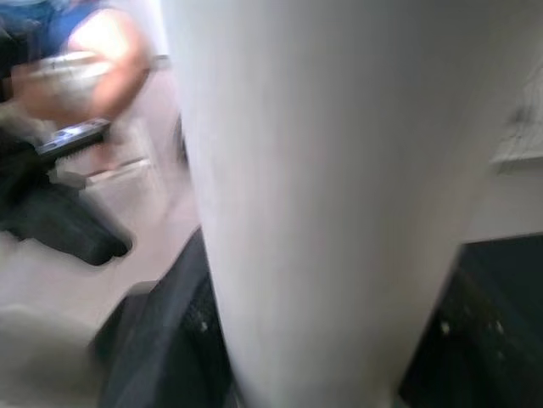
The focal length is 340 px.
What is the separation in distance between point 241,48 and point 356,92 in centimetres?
1.5

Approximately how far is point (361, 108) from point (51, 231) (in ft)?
0.590

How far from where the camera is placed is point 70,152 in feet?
0.687

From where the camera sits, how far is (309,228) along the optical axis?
0.051m

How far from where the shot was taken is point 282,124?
4.4 cm

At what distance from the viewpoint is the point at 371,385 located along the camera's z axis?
0.061 m

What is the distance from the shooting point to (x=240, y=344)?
0.058 meters

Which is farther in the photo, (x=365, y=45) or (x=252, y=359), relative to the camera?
(x=252, y=359)

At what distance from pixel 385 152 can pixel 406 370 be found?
4.3 cm

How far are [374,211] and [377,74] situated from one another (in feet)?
0.062

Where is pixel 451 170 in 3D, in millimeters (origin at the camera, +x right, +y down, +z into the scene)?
(25, -4, 49)

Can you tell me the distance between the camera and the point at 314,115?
0.043 meters

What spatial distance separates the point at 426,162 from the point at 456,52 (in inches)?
0.55

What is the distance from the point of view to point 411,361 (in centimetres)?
6.3

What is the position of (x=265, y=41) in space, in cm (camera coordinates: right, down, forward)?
(-0.1, -1.8, 4.0)

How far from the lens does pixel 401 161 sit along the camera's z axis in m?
0.046

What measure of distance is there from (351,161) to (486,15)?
0.071ft

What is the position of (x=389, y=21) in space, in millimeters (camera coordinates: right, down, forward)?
(13, -19, 38)

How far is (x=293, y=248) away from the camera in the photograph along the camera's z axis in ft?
0.175
